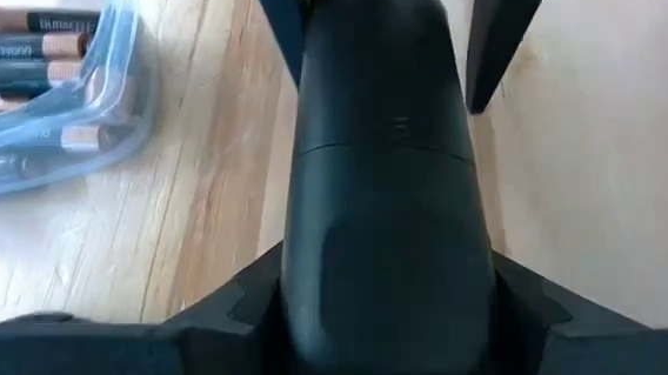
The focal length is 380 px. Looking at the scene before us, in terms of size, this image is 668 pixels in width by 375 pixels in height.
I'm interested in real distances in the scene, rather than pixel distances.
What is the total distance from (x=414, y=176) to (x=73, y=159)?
133 mm

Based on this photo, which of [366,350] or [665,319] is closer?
[366,350]

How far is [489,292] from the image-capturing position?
0.068 m

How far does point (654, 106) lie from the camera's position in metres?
0.143

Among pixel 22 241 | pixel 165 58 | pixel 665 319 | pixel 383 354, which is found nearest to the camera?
pixel 383 354

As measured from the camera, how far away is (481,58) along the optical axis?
0.102 metres

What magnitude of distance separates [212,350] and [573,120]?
153 mm

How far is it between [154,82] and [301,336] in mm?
144

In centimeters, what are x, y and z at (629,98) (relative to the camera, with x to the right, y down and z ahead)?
(11.6, -3.5, 14.6)

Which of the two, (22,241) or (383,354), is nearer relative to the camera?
(383,354)

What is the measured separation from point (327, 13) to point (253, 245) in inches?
3.18

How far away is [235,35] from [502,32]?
0.125m

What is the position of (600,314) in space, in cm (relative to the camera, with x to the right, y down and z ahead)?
(4.3, 2.1, 6.2)

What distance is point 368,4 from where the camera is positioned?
9.5 centimetres

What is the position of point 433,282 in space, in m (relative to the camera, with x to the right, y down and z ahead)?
(0.017, 0.016, 0.064)

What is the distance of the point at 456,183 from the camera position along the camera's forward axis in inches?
2.98

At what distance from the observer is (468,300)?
0.212 feet

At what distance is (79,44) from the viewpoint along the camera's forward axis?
0.148m

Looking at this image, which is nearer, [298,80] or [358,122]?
[358,122]

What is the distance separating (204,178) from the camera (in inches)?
5.87

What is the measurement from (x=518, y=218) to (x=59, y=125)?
0.161 meters

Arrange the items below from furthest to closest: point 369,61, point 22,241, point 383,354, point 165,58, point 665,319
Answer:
1. point 165,58
2. point 22,241
3. point 665,319
4. point 369,61
5. point 383,354

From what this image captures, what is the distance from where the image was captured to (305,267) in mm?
69
